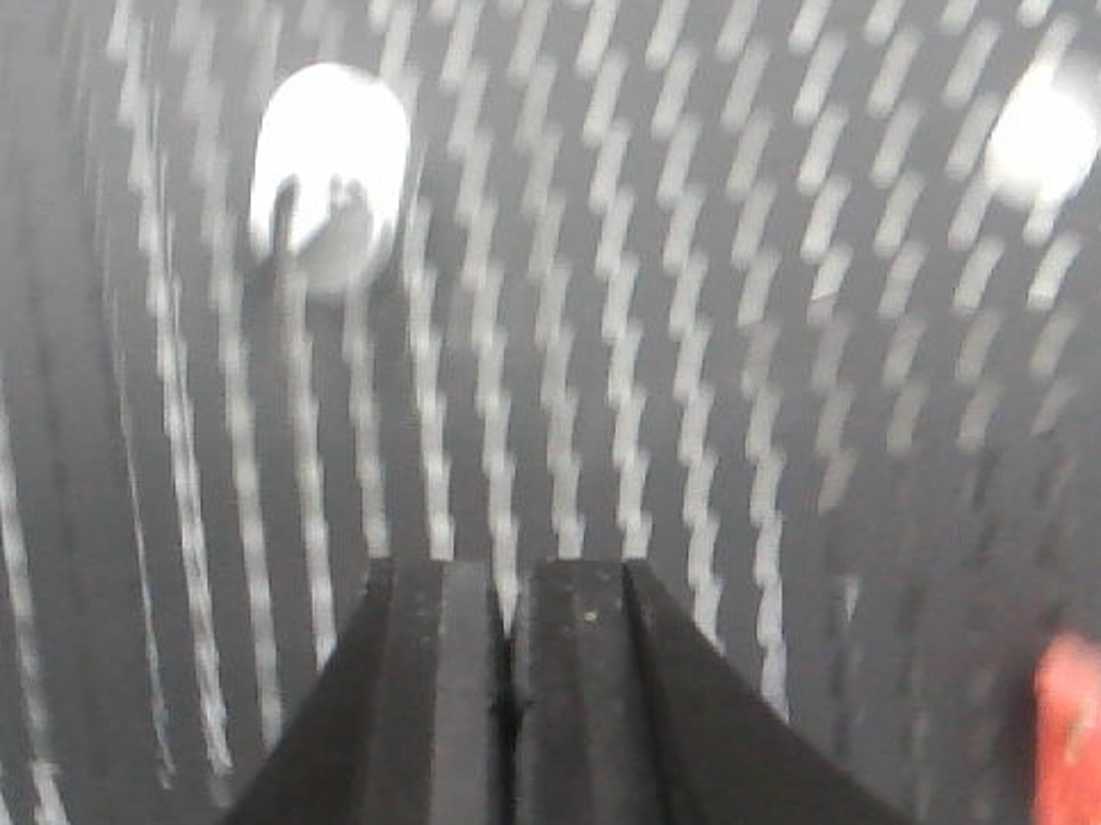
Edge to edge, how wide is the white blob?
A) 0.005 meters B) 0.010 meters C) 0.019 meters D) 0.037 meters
D) 0.037 meters
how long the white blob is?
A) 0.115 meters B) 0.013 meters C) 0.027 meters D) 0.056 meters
D) 0.056 meters
